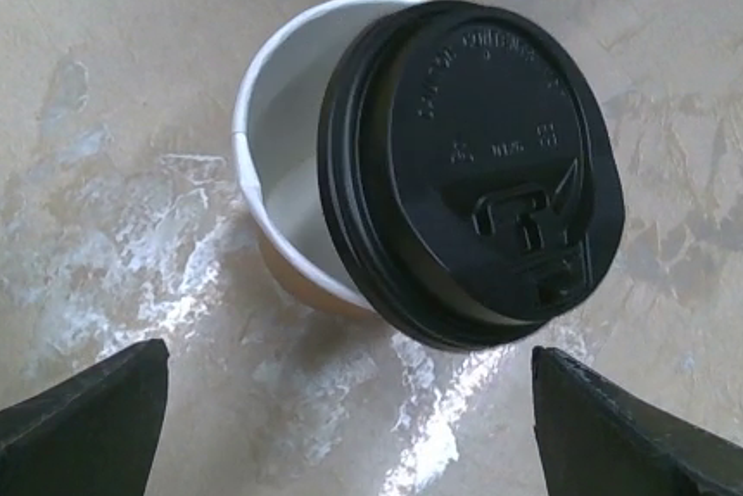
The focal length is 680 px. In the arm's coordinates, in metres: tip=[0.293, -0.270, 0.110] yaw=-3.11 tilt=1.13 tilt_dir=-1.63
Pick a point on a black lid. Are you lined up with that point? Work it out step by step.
Black lid: at (470, 194)
Where the gripper would land if lowered straight down: (302, 395)
Offset right in the picture: about 0.023 m
Offset up in the picture: about 0.034 m
Picture right, in the arm's axes = (cos(yaw), sin(yaw)) = (cos(-3.11), sin(-3.11)) = (-1.000, -0.032)
Picture up, in the arm's axes = (-sin(yaw), cos(yaw)) = (0.032, -1.000)
Move = offset right * picture right + offset up * picture up = 0.023 * (-1.000, -0.032) + 0.034 * (0.032, -1.000) = (-0.022, -0.035) m
New position = tip + move = (0.293, -0.270) + (-0.022, -0.035) = (0.271, -0.305) m
Length of the move = sqrt((-0.022)^2 + (-0.035)^2) = 0.041 m
Lined up (within 0.02 m)? 0.041 >= 0.02, so no
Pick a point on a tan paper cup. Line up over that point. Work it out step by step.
Tan paper cup: at (317, 31)
Where the gripper would land if lowered straight down: (302, 395)
Offset right in the picture: about -0.008 m (as if seen from straight overhead; perspective puts the point's pixel right of the landing spot)
Offset up in the picture: about 0.087 m
Picture right, in the arm's axes = (cos(yaw), sin(yaw)) = (cos(-3.11), sin(-3.11)) = (-1.000, -0.032)
Picture up, in the arm's axes = (-sin(yaw), cos(yaw)) = (0.032, -1.000)
Move = offset right * picture right + offset up * picture up = -0.008 * (-1.000, -0.032) + 0.087 * (0.032, -1.000) = (0.011, -0.087) m
New position = tip + move = (0.293, -0.270) + (0.011, -0.087) = (0.304, -0.357) m
Length of the move = sqrt(0.011^2 + (-0.087)^2) = 0.088 m
Already lined up (within 0.02 m)? 0.088 >= 0.02, so no
